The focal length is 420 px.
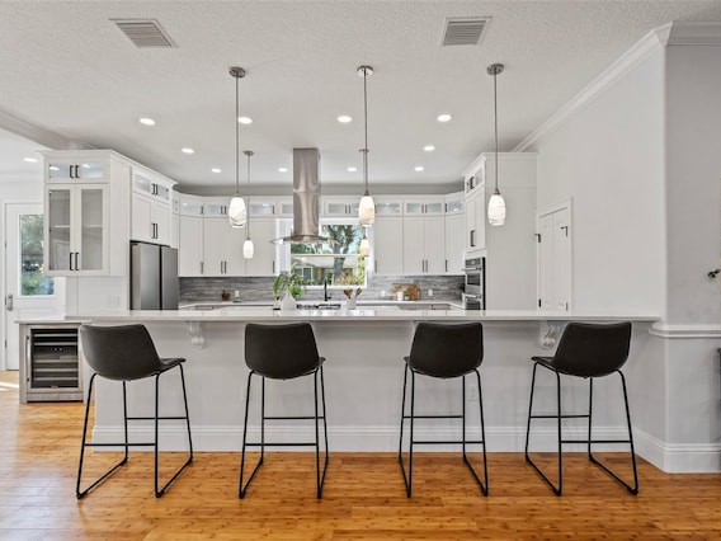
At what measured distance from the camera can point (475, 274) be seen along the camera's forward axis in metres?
5.05

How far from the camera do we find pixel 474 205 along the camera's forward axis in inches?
200

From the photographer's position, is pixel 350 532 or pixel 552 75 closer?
pixel 350 532

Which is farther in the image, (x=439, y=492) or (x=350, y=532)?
(x=439, y=492)

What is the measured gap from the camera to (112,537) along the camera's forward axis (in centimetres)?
208

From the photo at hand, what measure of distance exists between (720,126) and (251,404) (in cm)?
367

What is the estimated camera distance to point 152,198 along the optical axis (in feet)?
17.3

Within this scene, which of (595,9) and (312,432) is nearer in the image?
(595,9)

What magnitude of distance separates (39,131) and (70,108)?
0.89 metres

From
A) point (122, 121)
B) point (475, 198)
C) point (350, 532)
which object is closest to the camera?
point (350, 532)

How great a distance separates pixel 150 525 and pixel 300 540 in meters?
0.81

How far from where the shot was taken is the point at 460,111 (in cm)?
382

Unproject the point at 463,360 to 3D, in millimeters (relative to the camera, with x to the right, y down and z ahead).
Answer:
(603, 520, 2436)

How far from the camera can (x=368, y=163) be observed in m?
5.49

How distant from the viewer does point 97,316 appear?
9.80 ft

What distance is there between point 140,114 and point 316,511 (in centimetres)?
365

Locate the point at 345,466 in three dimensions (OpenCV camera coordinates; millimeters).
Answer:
(-96, 1303, 2790)

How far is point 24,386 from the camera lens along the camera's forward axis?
4381 millimetres

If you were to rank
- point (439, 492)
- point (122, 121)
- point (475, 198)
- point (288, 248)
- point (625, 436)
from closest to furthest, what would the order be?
point (439, 492), point (625, 436), point (122, 121), point (475, 198), point (288, 248)

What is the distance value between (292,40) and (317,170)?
2324 mm

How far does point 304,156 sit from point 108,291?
2669mm

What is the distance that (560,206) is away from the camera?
13.2 feet

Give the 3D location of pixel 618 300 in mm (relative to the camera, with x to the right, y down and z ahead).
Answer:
(1923, 222, 3105)
